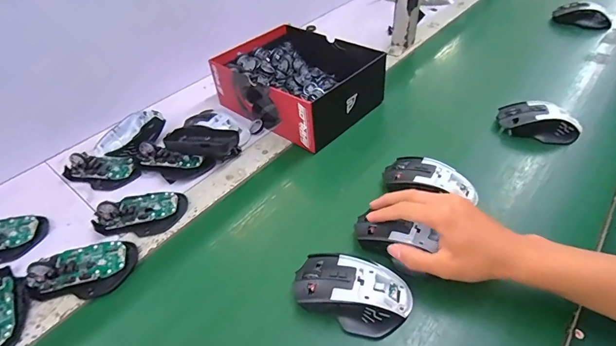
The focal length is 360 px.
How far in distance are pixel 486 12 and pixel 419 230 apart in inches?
41.95

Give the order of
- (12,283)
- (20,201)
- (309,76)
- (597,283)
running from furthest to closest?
(309,76) → (20,201) → (12,283) → (597,283)

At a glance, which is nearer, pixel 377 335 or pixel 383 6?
pixel 377 335

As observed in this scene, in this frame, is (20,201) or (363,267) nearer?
(363,267)

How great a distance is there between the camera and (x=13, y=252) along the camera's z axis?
0.457 meters

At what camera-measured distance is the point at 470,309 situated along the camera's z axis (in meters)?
0.368

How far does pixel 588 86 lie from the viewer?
2.087ft

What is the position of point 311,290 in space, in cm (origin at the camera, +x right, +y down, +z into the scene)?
(0.4, 11.9, 37.0)

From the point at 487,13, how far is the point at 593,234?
0.790m

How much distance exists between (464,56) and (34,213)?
125.1 centimetres

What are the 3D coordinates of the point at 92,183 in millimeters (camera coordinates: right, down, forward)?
(-320, 16, 541)

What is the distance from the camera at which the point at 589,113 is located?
0.564 metres

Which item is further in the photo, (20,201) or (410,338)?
(20,201)

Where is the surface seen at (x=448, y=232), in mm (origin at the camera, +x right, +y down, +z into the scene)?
(134, 56, 348)

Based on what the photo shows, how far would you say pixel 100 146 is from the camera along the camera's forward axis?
57.2cm

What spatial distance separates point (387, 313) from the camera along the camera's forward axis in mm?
346

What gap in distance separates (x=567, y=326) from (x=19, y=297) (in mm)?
577

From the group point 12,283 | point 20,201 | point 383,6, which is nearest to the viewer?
point 12,283

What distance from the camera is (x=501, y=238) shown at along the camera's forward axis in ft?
1.116

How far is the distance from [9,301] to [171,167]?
0.238 meters

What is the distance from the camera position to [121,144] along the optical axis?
23.17 inches

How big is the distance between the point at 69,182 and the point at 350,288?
1.488 feet

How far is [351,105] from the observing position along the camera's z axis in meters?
0.569
